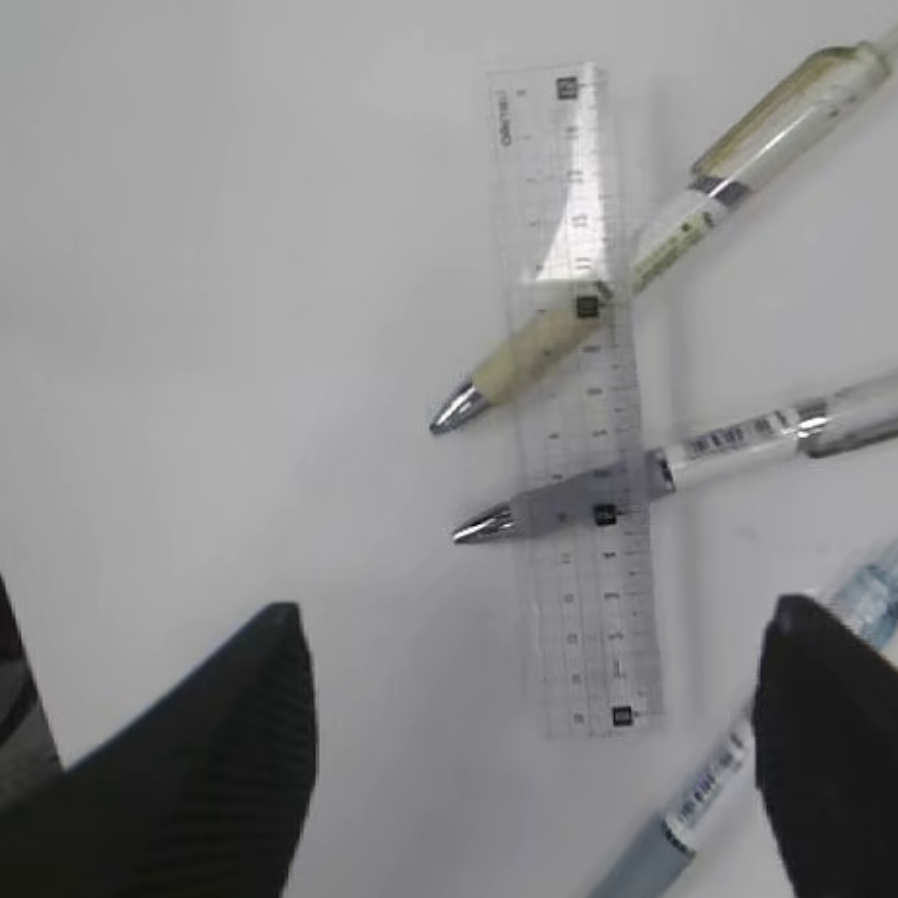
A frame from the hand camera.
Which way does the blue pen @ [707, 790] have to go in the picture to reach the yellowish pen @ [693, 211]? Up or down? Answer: Up
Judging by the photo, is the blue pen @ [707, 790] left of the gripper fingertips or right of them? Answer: Right
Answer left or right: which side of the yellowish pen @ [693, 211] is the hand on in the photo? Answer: Left
